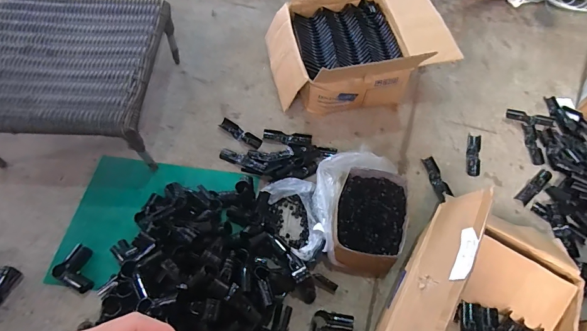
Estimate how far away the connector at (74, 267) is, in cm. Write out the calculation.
Edges: (80, 243), (80, 293)
Real size ≈ 10.6 cm
Size in pixels = 293 − 243 = 50 px
Focal length ≈ 360 px
Distance = focal length × real size / size in pixels = 360 × 10.6 / 50 = 76.3 cm
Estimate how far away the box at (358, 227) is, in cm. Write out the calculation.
Edges: (369, 169), (369, 275)
Real size ≈ 23.7 cm
Size in pixels = 275 − 169 = 106 px
Distance = focal length × real size / size in pixels = 360 × 23.7 / 106 = 80.5 cm
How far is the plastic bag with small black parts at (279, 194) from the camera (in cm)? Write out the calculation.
Edges: (271, 183), (312, 259)
Real size ≈ 19.8 cm
Size in pixels = √((312 − 271)² + (259 − 183)²) = 86 px
Distance = focal length × real size / size in pixels = 360 × 19.8 / 86 = 82.9 cm
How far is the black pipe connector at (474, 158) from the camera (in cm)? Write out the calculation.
Edges: (473, 135), (472, 176)
Real size ≈ 11.0 cm
Size in pixels = √((473 − 472)² + (176 − 135)²) = 41 px
Distance = focal length × real size / size in pixels = 360 × 11.0 / 41 = 96.6 cm
